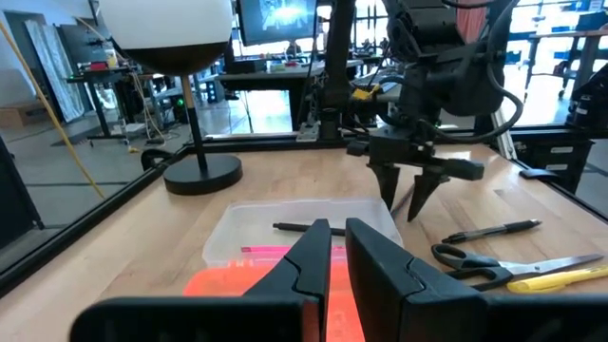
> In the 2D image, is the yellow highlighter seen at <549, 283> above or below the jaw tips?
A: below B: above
A
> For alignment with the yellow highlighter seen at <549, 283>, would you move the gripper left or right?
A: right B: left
A
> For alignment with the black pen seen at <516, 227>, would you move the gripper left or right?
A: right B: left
A
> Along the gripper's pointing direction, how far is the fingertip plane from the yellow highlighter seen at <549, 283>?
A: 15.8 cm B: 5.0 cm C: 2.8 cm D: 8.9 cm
A
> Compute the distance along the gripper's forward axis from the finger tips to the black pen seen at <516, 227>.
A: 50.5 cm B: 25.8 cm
B
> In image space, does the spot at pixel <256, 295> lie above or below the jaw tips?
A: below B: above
A
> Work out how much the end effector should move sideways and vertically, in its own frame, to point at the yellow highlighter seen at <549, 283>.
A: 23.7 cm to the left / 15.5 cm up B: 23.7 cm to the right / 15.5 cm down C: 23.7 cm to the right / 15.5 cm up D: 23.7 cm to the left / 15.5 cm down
B
